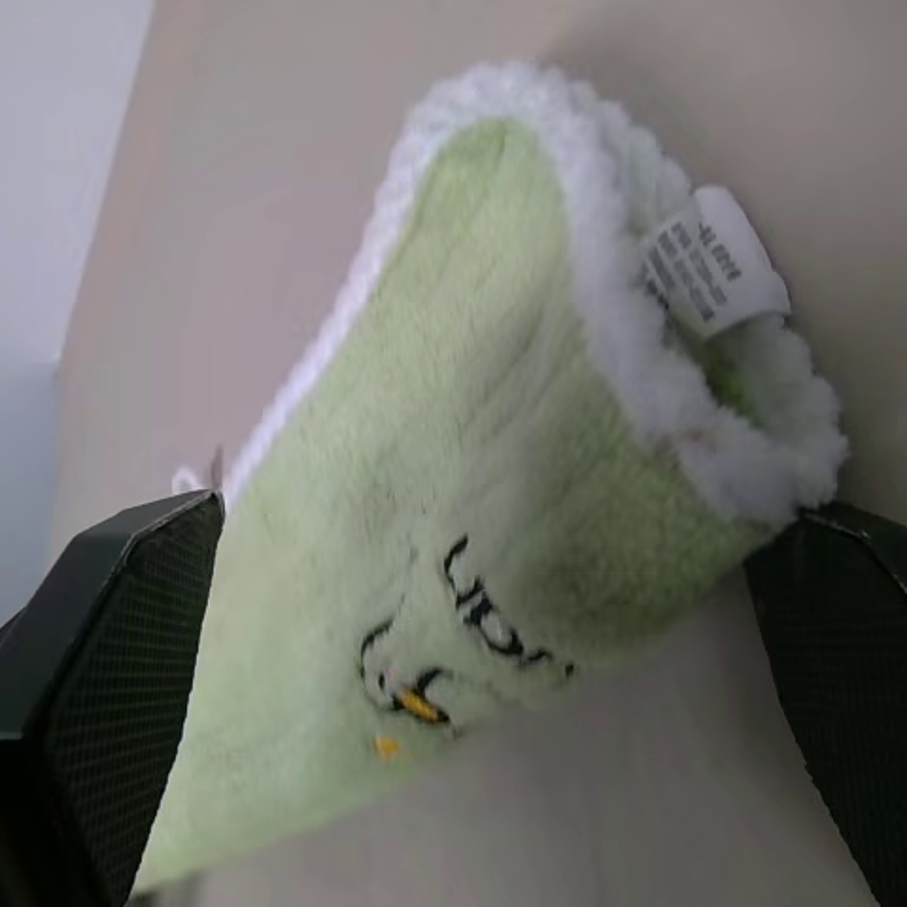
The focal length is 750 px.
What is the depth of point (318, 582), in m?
0.16
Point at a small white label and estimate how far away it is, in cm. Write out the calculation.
Location: (717, 274)
Opposite edges: (657, 300), (760, 242)
Size in the image = sqrt((760 - 657)^2 + (300 - 242)^2) = 118 px
True size ≈ 1.4 cm
Depth = focal length * true size / size in the image = 750 * 1.4 / 118 = 8.9 cm
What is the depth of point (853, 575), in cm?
7.2
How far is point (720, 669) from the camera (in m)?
0.09
